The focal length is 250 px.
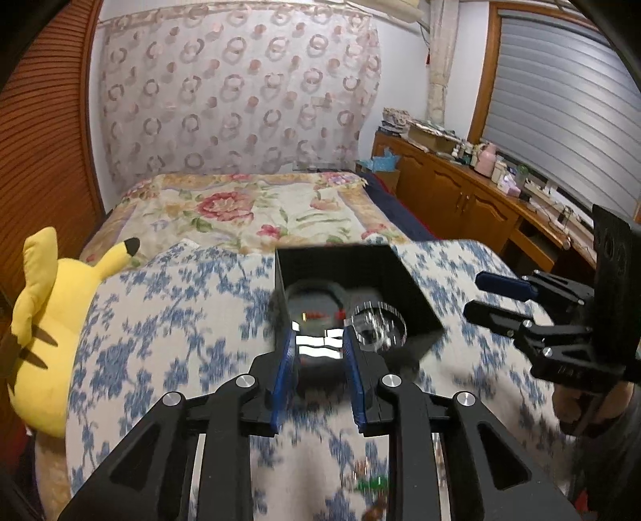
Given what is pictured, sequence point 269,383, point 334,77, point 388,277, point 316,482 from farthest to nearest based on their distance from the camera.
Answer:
1. point 334,77
2. point 388,277
3. point 316,482
4. point 269,383

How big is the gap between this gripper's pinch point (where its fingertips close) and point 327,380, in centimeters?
7.6

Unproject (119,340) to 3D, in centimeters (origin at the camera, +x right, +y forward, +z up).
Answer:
(-21.0, 18.8, -7.1)

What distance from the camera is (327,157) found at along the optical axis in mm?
2010

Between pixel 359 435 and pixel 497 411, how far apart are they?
0.519 feet

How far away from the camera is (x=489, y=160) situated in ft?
4.08

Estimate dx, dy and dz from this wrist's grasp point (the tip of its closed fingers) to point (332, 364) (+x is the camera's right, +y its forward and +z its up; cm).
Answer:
(0.9, 3.4, -3.0)

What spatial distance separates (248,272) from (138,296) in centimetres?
14.5

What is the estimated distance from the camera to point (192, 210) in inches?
36.40

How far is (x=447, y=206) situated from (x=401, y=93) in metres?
1.27

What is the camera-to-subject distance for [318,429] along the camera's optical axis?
169 millimetres

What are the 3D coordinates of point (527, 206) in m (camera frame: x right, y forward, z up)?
(1.249, 1.051, 0.398)

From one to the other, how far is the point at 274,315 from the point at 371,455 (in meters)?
0.17

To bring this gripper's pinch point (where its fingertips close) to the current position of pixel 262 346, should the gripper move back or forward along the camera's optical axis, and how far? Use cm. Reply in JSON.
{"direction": "forward", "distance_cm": 9.0}

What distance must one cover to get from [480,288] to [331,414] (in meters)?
0.17

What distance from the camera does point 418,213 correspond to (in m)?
1.71

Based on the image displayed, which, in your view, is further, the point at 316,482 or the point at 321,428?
the point at 321,428

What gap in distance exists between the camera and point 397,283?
0.26 m

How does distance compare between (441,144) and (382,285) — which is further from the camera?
(441,144)

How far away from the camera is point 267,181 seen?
3.991ft

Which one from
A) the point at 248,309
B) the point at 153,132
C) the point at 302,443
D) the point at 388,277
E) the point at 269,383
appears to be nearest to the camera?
the point at 269,383

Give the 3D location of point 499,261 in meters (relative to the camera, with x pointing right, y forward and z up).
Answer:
(0.362, 0.401, 0.024)

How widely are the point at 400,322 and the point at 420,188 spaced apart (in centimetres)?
168.4

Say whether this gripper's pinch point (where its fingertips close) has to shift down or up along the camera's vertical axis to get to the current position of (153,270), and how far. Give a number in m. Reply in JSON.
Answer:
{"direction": "up", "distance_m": 0.037}

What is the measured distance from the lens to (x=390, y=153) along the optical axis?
184.0cm

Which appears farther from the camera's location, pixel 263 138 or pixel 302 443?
pixel 263 138

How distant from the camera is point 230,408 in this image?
6.1 cm
